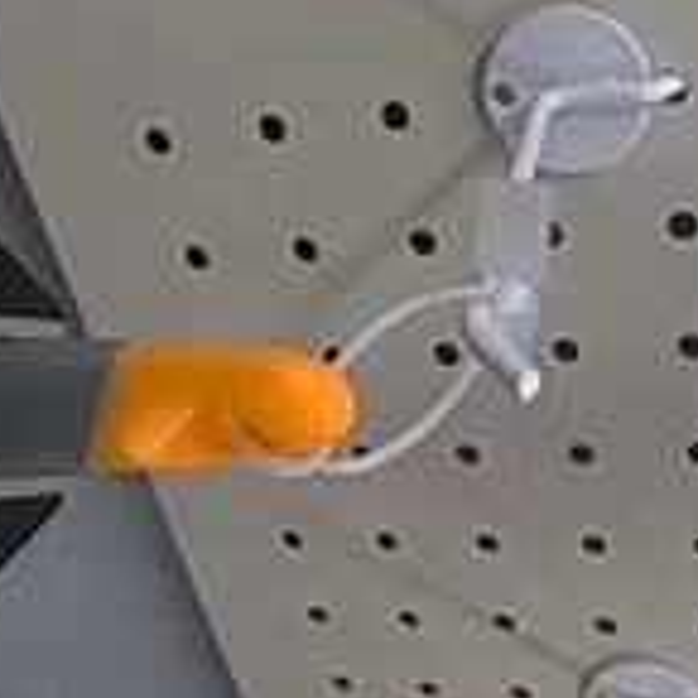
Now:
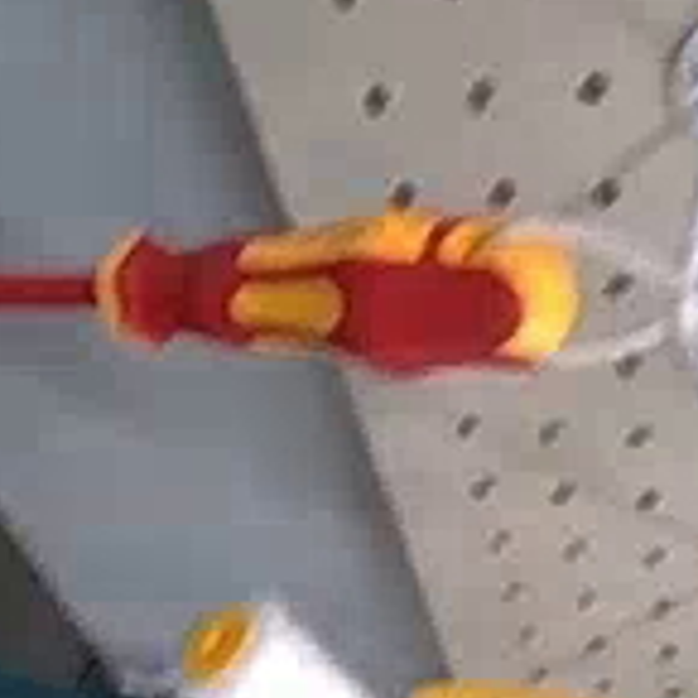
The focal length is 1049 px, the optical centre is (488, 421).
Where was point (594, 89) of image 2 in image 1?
[522, 693]
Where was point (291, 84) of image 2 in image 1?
[269, 666]
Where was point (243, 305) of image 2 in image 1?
out of view
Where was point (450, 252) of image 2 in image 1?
out of view
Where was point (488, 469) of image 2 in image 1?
out of view
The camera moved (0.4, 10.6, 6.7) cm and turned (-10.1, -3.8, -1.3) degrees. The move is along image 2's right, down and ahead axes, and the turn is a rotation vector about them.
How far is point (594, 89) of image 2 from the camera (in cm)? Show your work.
Same point in image 1: (522, 693)
Lens distortion: small
Corrected for the turn = (522, 693) rotated by (10.1, 3.8, 1.3) degrees = (586, 504)
Disparity in y = 504 - 89 = 415 px
Pixels from centre = 504 - 421 = 83 px
Depth = (focal length · move down - pixels from centre · move ahead) / disparity = (1049 · 10.6 - 83 · 6.7) / 415 = (11119.4 - 556.1) / 415 = 10563.3 / 415 = 25.5 cm
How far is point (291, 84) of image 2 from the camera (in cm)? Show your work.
Same point in image 1: (269, 666)
Lens distortion: small
Corrected for the turn = (269, 666) rotated by (10.1, 3.8, 1.3) degrees = (342, 471)
Disparity in y = 471 - 84 = 387 px
Pixels from centre = 471 - 421 = 50 px
Depth = (focal length · move down - pixels from centre · move ahead) / disparity = (1049 · 10.6 - 50 · 6.7) / 387 = (11119.4 - 335) / 387 = 10784.4 / 387 = 27.9 cm
